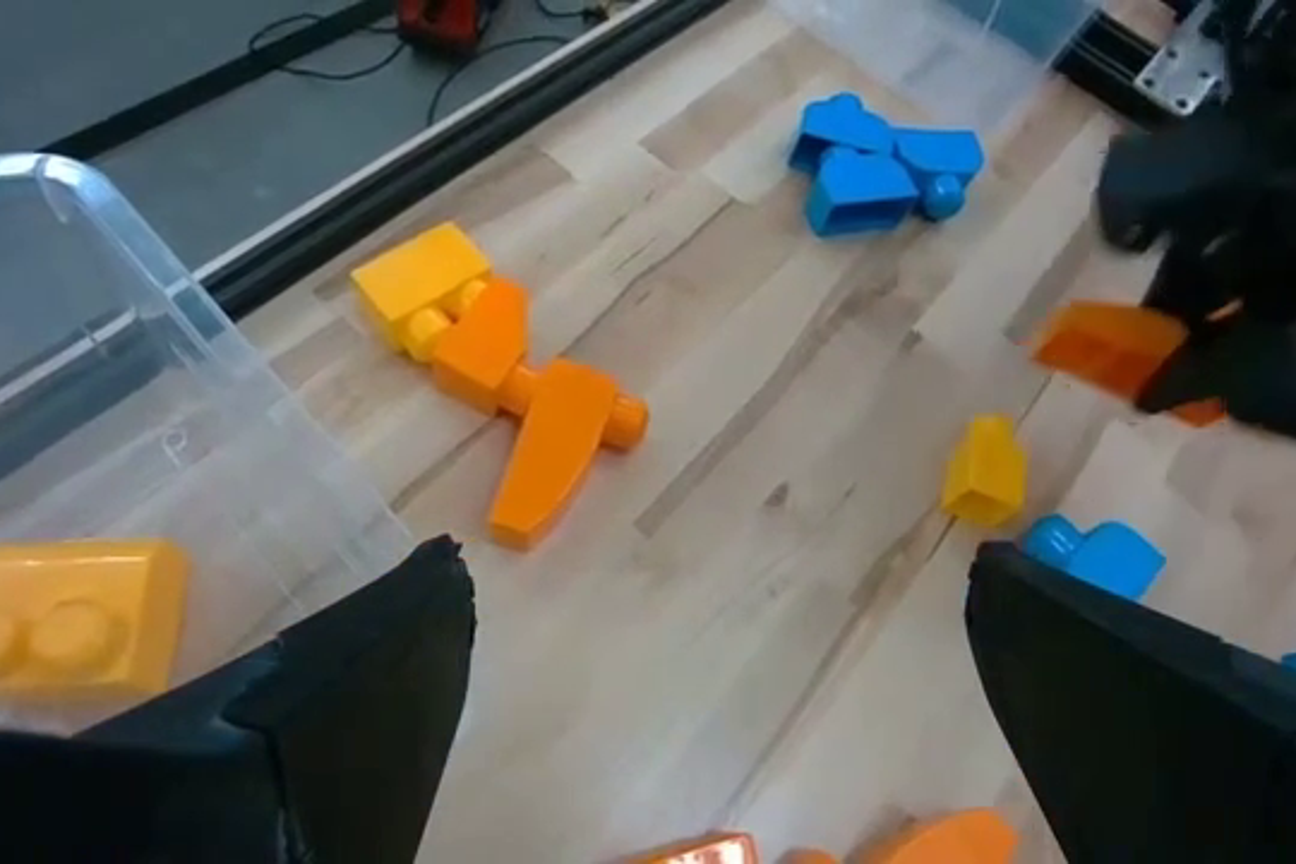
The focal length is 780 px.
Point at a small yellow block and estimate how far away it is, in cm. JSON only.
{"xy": [987, 469], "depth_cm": 41.6}
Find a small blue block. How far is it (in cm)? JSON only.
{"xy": [1105, 555], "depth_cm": 40.4}
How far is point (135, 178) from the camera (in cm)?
143.9
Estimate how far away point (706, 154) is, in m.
0.527
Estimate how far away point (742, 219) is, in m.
0.506
